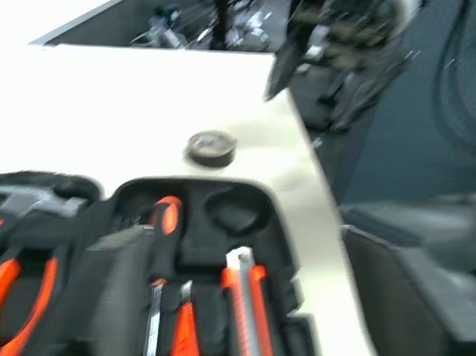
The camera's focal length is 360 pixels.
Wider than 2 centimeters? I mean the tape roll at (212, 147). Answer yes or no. Yes
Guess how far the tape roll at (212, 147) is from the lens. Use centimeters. 39.7 centimeters
